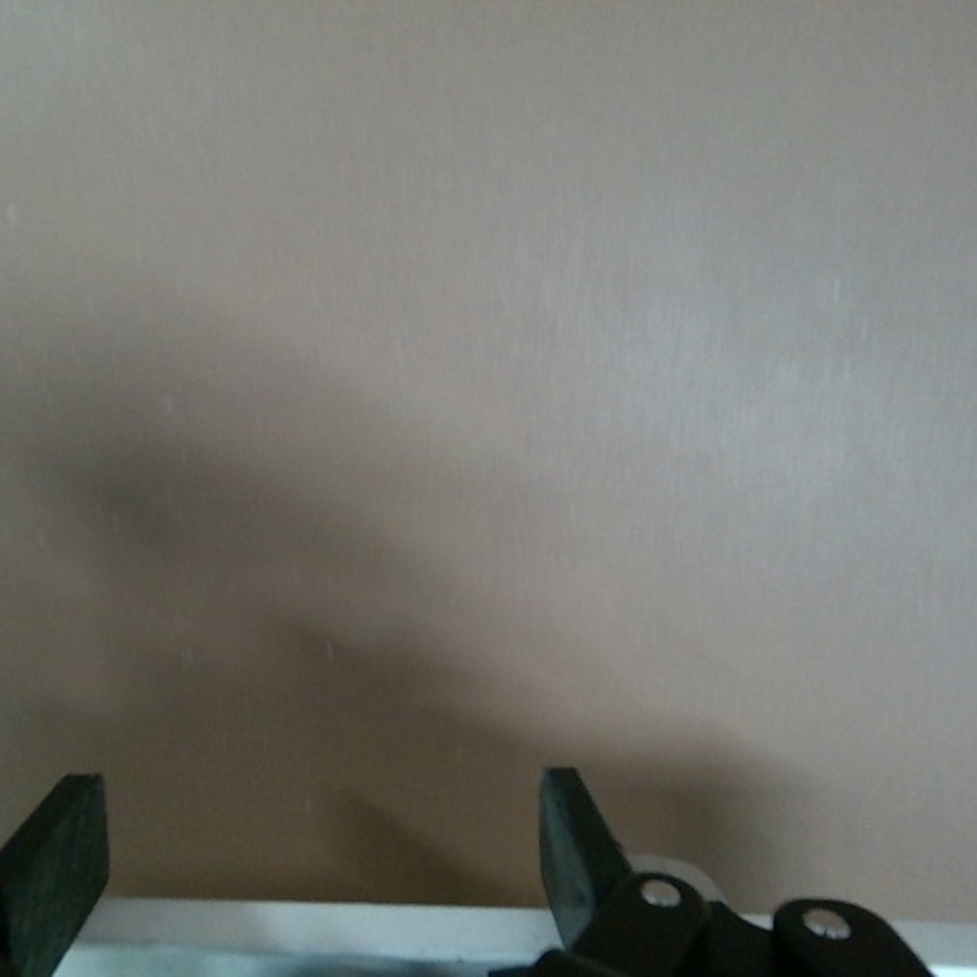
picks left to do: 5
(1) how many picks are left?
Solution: There are 5 picks left.
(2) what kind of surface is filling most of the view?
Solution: It's a plain beige-brown surface with a fine grain and a soft sheen.
(3) Report the horizontal and vertical correction that brings the gripper in line with the white strip located at x=330, y=929. (Unit: centimeters) Answer in JSON. Positive means right and down.
Solution: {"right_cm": 0.2, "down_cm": 1.3}
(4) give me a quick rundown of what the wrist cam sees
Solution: Mostly a bare surface with a soft bright patch on the right and blurry shadows toward the lower left. The dark gripper fingers come in at the bottom, in front of a pale band along the lower edge.
(5) Report the depth value at the white strip located at x=330, y=929. (Unit: centimeters) Answer in JSON.
Solution: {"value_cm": 14.1}
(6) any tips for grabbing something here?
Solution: There's no loose object in view to grab, so move the camera to find one before closing the jaws.
